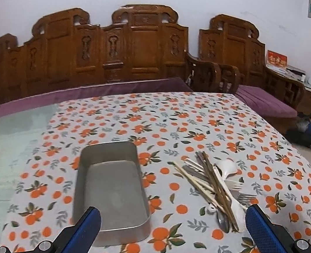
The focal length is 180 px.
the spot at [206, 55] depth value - 142 centimeters
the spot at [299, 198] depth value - 30 centimeters
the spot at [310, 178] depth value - 35 centimeters
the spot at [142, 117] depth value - 60 centimeters
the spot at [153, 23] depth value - 128 centimeters
